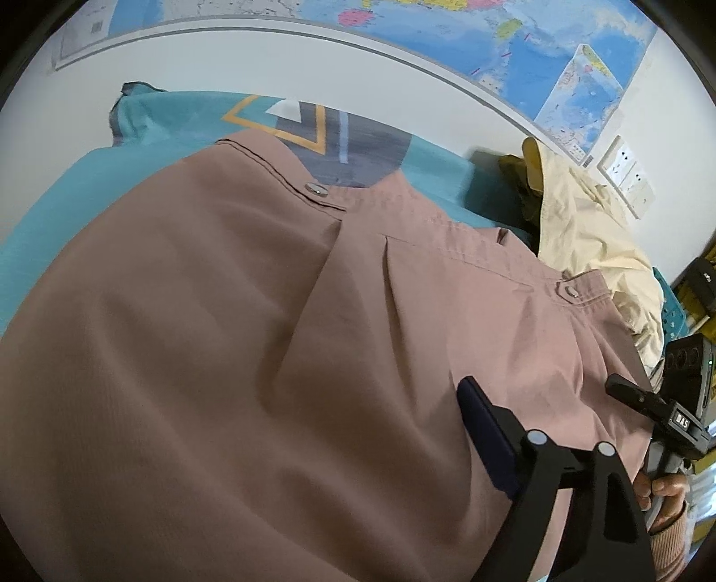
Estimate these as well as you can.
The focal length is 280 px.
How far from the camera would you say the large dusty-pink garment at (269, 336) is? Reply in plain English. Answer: Somewhere near 101 mm.
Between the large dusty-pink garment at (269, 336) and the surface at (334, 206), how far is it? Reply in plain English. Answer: Looks like 96 mm.
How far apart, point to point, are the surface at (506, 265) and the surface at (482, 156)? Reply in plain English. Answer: roughly 229 mm
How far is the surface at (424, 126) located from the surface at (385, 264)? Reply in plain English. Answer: Somewhere around 280 mm.
